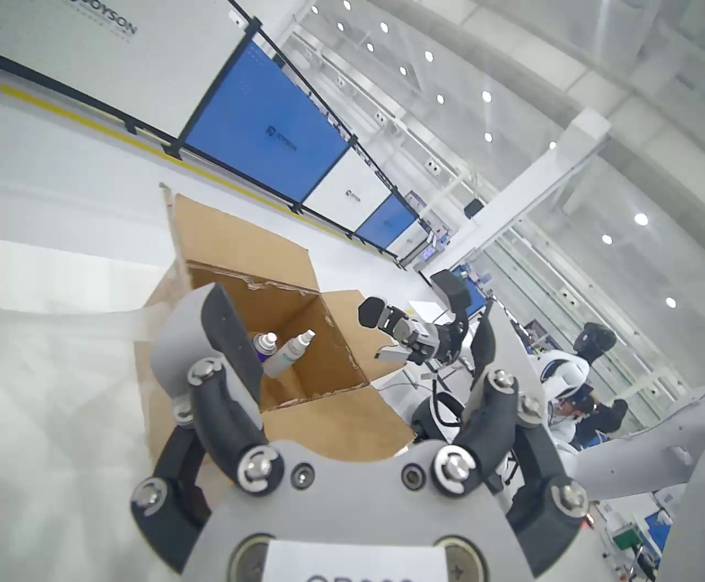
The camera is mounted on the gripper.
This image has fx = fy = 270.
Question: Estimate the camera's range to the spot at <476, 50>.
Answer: 476.1 centimetres

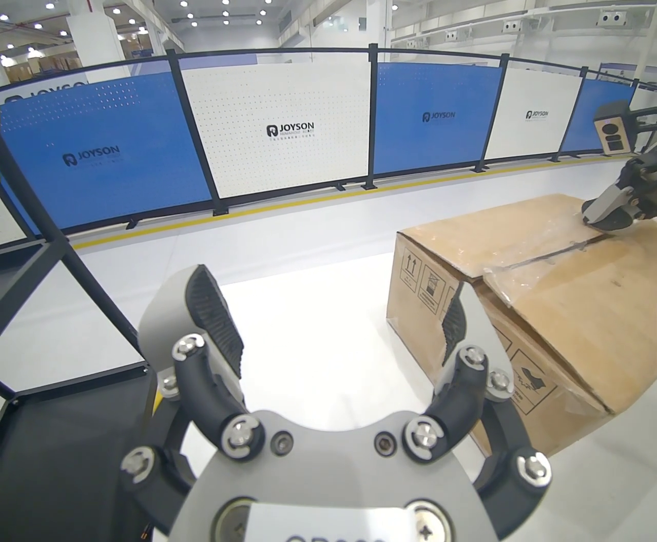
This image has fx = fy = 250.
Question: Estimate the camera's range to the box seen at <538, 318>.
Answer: 17.7 centimetres

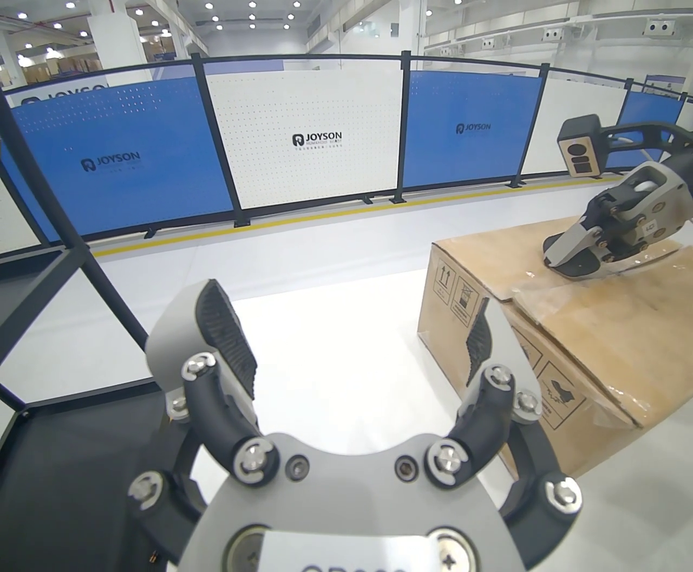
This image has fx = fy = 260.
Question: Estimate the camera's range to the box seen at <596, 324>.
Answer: 18.9 centimetres

